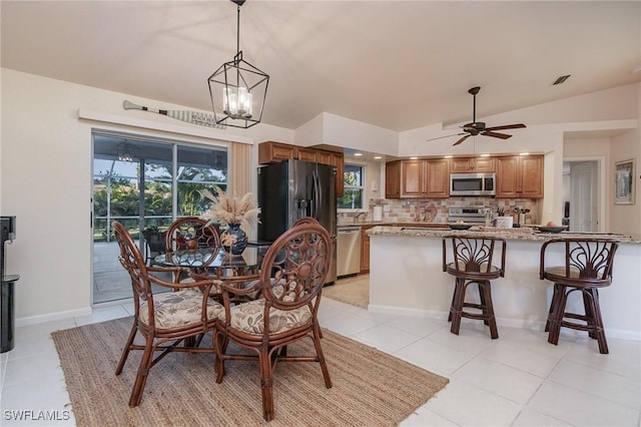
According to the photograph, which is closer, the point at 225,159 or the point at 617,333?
the point at 617,333

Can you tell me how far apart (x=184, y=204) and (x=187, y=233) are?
1154 millimetres

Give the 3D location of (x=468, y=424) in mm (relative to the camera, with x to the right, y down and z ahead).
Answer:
(782, 1116, 1632)

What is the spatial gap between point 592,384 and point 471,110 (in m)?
4.33

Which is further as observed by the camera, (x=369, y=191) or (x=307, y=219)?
(x=369, y=191)

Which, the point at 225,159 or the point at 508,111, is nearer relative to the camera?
the point at 225,159

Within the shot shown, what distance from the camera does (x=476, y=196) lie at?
231 inches

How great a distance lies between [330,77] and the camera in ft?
11.9

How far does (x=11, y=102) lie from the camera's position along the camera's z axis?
287 centimetres

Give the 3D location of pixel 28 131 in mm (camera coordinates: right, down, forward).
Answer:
(-2787, -779, 2943)

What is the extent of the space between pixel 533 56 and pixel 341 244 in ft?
11.4

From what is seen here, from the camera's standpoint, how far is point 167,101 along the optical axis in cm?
373

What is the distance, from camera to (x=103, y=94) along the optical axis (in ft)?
10.9

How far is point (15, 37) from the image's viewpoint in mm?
2508

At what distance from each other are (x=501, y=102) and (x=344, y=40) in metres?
3.33

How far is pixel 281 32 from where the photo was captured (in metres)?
2.80

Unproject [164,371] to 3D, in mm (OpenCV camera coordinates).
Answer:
(-1082, 1096, 2143)

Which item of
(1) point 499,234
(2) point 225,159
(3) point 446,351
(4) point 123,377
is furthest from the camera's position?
(2) point 225,159

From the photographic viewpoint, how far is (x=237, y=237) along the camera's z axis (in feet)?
7.99

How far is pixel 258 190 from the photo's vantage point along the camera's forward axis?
4555 millimetres

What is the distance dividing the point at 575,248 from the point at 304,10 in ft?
10.4

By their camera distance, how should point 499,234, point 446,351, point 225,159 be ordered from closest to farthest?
point 446,351 < point 499,234 < point 225,159

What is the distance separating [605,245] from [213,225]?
11.2ft
